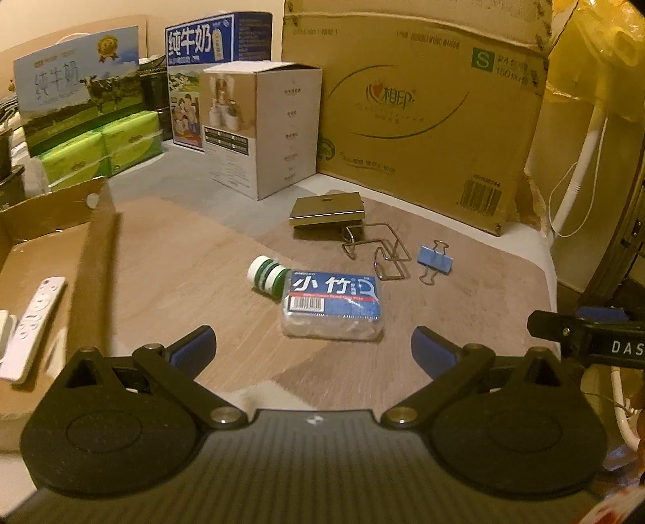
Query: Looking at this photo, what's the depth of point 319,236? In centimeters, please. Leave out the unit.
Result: 36.3
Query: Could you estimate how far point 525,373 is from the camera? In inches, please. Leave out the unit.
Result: 2.6
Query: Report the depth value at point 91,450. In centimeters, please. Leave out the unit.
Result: 3.8
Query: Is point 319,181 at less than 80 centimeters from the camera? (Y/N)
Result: Y.
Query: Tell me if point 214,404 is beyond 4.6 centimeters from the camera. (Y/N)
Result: Y.
